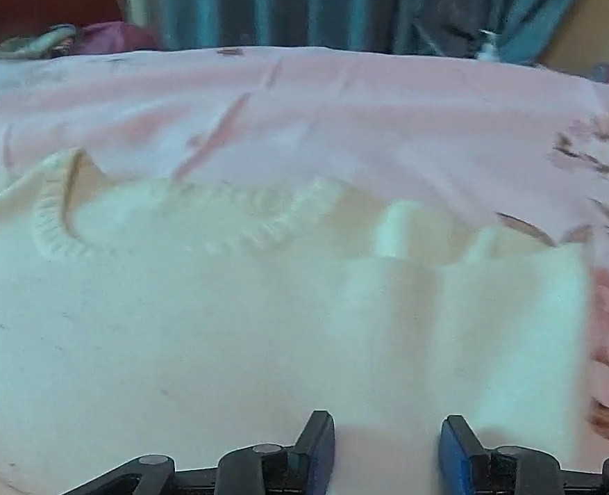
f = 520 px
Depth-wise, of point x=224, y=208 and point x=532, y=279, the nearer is point x=532, y=279.
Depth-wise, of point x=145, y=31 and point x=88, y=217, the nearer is point x=88, y=217.
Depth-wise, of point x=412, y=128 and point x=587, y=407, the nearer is point x=587, y=407.
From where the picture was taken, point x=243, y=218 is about 24.2 centimetres away.
